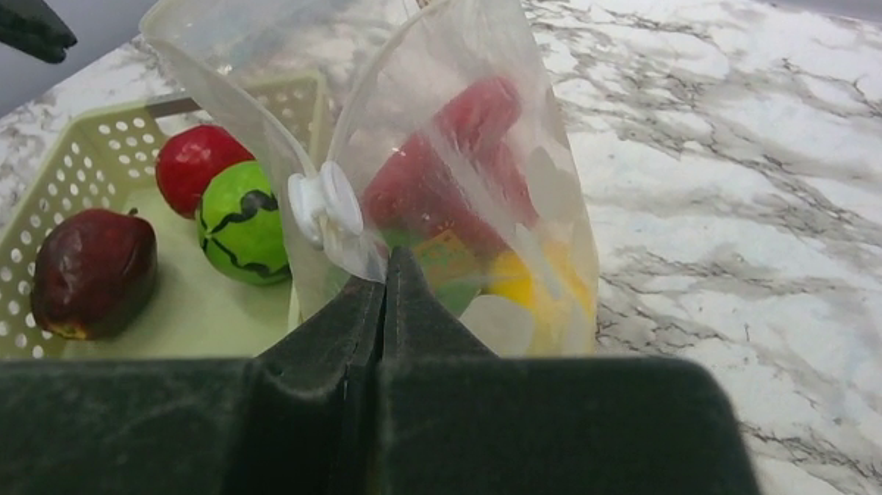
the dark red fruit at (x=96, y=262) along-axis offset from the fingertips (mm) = 115
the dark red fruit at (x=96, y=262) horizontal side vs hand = left
